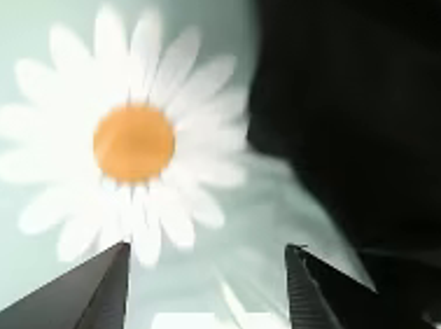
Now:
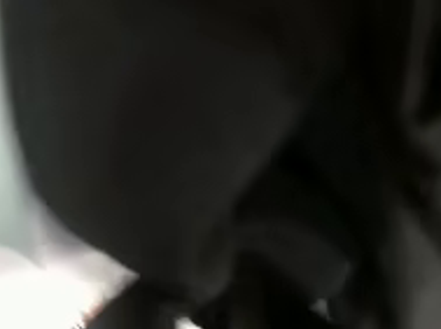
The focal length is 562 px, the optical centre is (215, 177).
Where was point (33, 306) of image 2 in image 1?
[55, 98]
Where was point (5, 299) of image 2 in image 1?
[33, 91]
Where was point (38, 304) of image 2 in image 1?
[58, 97]
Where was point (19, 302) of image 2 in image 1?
[44, 94]
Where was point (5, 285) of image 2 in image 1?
[30, 81]
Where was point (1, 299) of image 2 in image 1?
[30, 91]
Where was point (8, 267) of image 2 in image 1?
[28, 67]
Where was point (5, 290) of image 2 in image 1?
[31, 84]
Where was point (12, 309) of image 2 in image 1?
[40, 99]
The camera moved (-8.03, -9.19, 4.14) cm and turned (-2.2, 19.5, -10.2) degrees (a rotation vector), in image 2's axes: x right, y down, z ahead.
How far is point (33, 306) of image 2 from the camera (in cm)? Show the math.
In image 1: (55, 98)
Lens distortion: small
With the camera's turn undone = (55, 98) rotated by (2.2, -19.5, 10.2) degrees = (-162, 9)
Disparity in y = 9 - 306 = -297 px
Pixels from centre = 9 - 177 = -168 px
Depth = (focal length · move down - pixels from centre · move ahead) / disparity = (562 · (-9.19) - (-168) · 4.14) / (-297) = (-5164.78 - (-695.52)) / (-297) = -4469.26 / (-297) = 15.0 cm
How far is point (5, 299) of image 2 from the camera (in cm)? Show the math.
In image 1: (33, 91)
Lens distortion: small
With the camera's turn undone = (33, 91) rotated by (2.2, -19.5, 10.2) degrees = (-191, -7)
Disparity in y = -7 - 299 = -306 px
Pixels from centre = -7 - 177 = -184 px
Depth = (focal length · move down - pixels from centre · move ahead) / disparity = (562 · (-9.19) - (-184) · 4.14) / (-306) = (-5164.78 - (-761.76)) / (-306) = -4403.02 / (-306) = 14.4 cm
